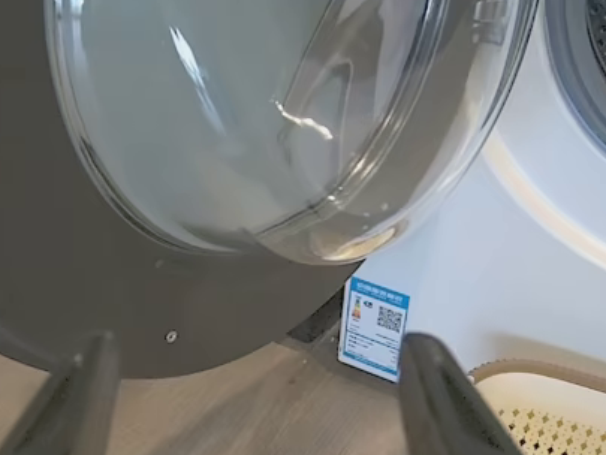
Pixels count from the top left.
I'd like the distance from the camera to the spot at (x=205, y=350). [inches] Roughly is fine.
18 inches
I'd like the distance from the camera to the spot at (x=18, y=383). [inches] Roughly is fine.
34 inches
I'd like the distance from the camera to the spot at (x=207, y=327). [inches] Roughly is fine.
18 inches
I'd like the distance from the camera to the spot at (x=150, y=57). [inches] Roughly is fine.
13 inches
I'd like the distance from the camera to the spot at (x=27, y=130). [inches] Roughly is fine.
12 inches
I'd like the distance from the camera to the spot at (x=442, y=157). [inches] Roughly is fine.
18 inches
